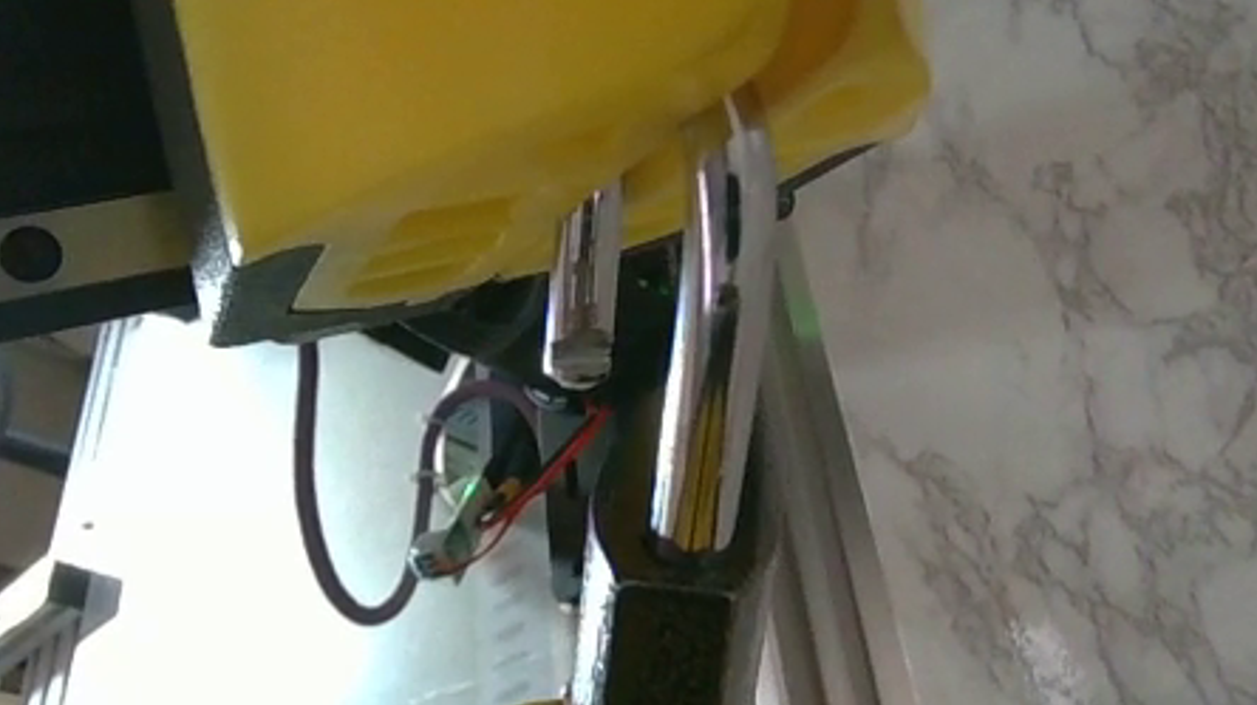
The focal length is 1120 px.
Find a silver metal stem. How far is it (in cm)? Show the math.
Position in the image: (731, 219)
Edges: (697, 554), (740, 95)
Size in pixels = √((740 − 697)² + (554 − 95)²) = 461 px
Physical size ≈ 2.6 cm
Distance = focal length × physical size ÷ size in pixels = 1120 × 2.6 ÷ 461 = 6.3 cm
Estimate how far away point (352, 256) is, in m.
0.073
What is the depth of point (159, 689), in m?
0.589
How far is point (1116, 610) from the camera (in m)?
0.253
